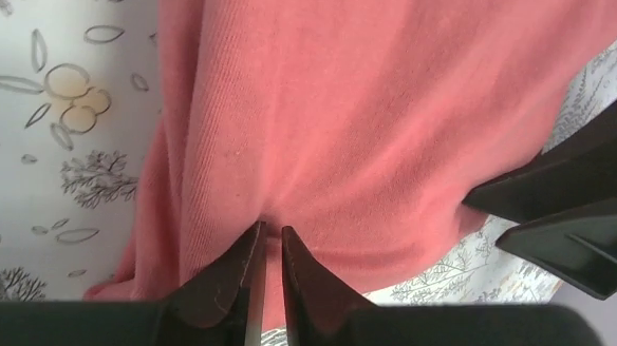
<question>Give me the side offset to the fabric near (x=356, y=76), measured from the fingertips.</question>
<answer>right 31 millimetres</answer>
<question>In gripper-forward terms, how far away is the fabric near (x=356, y=76) from the tips?</question>
<answer>44 millimetres</answer>
